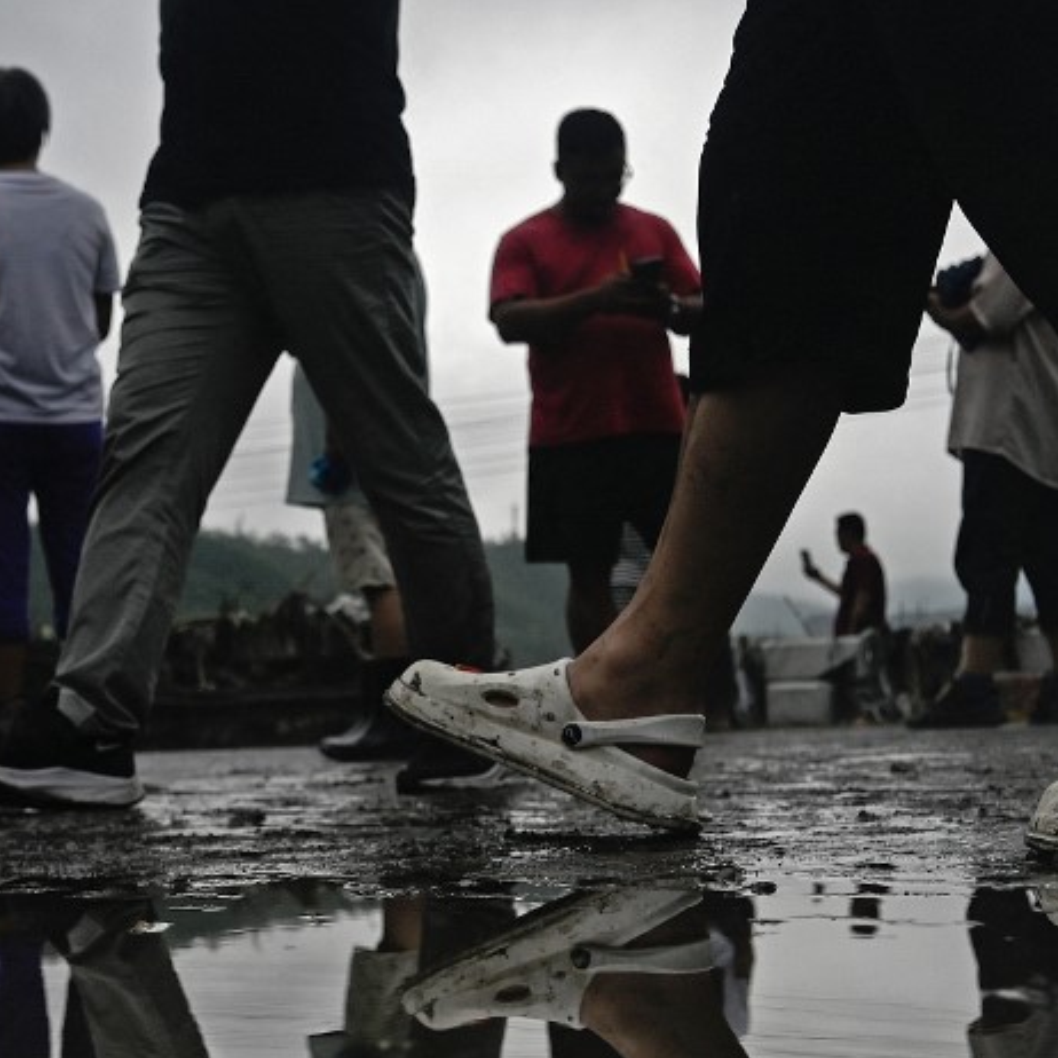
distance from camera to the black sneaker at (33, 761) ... 151.9 inches.
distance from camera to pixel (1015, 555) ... 267.6 inches.
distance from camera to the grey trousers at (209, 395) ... 156.9 inches.
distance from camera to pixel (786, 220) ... 115.0 inches.
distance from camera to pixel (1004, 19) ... 102.7 inches.
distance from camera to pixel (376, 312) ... 155.7 inches.
